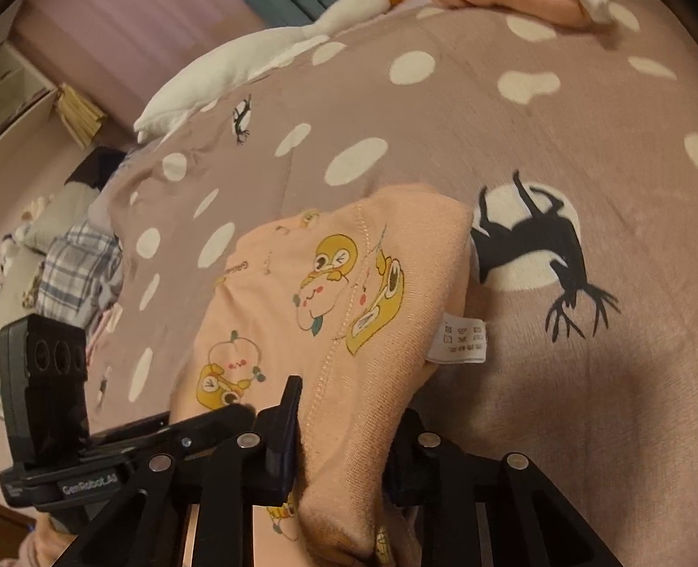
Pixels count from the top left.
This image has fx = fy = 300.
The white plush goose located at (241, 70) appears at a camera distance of 21.4 inches.
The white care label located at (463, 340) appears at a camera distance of 4.4 inches.
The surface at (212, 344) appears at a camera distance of 6.8 inches.
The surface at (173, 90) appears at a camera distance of 21.2 inches.
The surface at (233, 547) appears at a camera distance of 1.5 inches.
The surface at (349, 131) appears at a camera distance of 12.2 inches.
